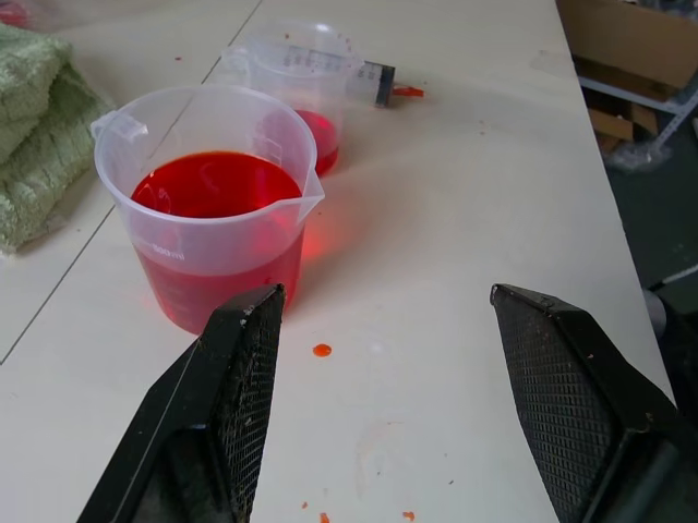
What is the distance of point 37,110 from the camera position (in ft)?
0.968

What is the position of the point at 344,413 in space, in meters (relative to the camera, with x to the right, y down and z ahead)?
(-0.001, 0.082, 0.236)

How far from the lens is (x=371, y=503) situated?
211 mm

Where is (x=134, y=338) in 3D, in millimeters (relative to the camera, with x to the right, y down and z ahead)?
(-121, 42, 246)

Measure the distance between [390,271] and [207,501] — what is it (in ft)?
0.792

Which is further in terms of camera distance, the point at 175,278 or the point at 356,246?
the point at 356,246

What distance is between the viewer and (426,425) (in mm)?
238

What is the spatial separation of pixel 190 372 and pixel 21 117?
316mm

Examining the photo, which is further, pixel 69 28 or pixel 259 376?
pixel 69 28

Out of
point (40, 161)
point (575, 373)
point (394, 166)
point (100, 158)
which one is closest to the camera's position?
point (575, 373)

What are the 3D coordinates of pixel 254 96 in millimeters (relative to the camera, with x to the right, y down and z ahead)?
(-48, -89, 225)

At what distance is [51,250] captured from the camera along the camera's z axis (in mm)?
273

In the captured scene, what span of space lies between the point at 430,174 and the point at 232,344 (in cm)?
31.9

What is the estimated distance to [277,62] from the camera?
0.295 metres

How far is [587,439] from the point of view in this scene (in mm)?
65

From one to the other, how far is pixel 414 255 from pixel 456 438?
12.7 cm

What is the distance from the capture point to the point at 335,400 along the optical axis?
0.240 metres

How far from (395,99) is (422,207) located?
14.4cm

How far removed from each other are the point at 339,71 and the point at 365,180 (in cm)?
8.5

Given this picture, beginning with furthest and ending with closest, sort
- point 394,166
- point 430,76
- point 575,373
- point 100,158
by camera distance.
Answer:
point 430,76 > point 394,166 > point 100,158 > point 575,373

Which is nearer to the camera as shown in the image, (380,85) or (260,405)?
(260,405)

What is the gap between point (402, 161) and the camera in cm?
36.8

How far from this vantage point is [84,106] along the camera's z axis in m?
0.332
